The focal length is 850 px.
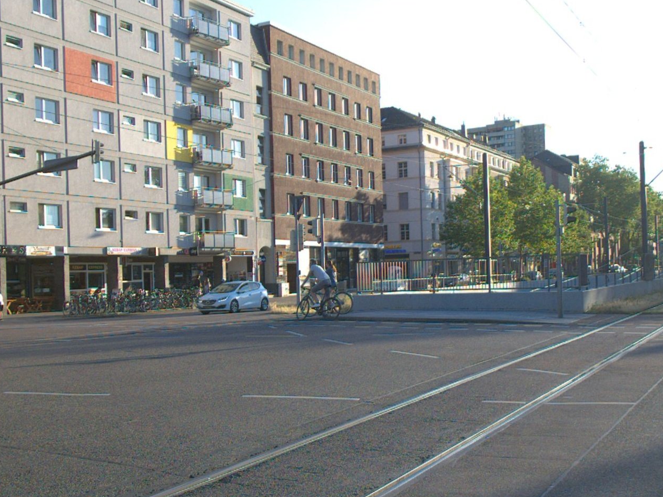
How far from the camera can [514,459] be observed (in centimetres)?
680

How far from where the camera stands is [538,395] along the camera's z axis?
1026 cm

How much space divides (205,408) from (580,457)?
4.40 metres

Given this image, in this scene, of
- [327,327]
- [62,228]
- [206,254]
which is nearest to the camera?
[327,327]

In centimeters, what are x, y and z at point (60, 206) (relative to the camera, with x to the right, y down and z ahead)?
(-1530, -226, 4778)

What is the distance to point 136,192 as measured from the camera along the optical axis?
5310 centimetres

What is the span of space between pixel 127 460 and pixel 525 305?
74.1 feet

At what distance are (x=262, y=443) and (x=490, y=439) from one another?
2072 millimetres

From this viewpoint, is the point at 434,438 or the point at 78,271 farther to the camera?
the point at 78,271

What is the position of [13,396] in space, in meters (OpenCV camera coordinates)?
(-4.07, 1.80, 10.77)

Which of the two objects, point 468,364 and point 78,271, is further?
point 78,271

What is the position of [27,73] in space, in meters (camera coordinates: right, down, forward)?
(-16.47, -9.02, 45.93)

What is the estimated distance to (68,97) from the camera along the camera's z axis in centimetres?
4847

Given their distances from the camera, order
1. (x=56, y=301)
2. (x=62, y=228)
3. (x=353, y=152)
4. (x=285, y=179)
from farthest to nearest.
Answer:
(x=353, y=152), (x=285, y=179), (x=56, y=301), (x=62, y=228)

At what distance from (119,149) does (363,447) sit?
155ft

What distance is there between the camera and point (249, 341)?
59.9ft

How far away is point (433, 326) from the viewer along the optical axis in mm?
22017

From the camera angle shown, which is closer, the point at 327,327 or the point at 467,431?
the point at 467,431

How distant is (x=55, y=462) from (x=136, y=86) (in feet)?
161

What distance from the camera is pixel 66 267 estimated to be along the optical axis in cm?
4791

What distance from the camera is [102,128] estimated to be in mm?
51037

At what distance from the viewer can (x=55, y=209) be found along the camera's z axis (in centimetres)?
4763

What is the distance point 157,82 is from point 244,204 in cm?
1176
